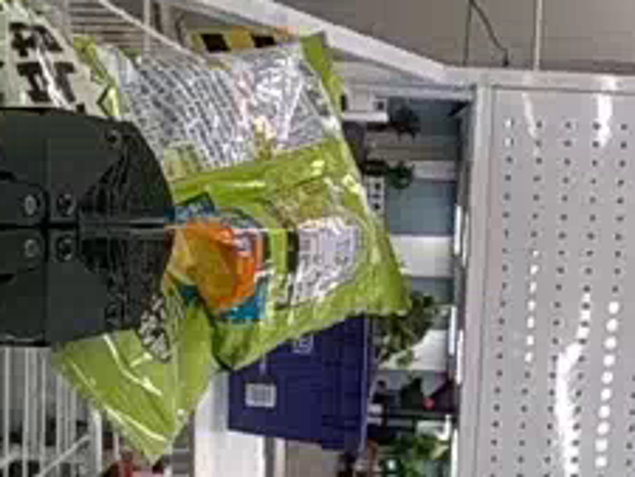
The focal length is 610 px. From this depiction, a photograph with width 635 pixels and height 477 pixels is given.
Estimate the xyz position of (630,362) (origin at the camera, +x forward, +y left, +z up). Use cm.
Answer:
(54.1, -29.0, -11.5)

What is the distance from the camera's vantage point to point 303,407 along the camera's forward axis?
1.439 metres

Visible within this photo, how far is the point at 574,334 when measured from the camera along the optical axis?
545 mm

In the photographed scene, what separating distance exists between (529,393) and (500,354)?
46 millimetres

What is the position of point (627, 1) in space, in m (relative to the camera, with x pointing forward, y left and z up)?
(1.967, -1.060, 0.811)

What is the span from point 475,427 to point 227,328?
1.314 ft

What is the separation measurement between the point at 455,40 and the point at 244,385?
137.7cm

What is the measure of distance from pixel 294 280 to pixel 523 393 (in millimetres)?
387

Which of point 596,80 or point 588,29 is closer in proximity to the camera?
point 596,80

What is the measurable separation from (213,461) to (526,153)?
1.117 metres

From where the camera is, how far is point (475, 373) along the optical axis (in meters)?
0.557

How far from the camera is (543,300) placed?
54.3cm

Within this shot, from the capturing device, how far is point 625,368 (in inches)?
21.35

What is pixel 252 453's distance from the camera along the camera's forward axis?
1642 mm

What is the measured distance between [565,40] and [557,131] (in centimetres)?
172.5

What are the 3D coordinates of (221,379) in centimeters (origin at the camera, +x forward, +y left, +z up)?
(142.6, 21.4, -32.1)

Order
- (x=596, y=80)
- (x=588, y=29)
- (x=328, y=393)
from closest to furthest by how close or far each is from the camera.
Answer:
1. (x=596, y=80)
2. (x=328, y=393)
3. (x=588, y=29)

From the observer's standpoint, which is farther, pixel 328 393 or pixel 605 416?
pixel 328 393

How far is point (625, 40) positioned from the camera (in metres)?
1.982

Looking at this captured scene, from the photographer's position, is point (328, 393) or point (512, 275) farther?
point (328, 393)

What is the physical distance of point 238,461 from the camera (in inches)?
60.28

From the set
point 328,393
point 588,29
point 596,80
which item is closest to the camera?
point 596,80

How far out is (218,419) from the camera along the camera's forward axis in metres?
1.418
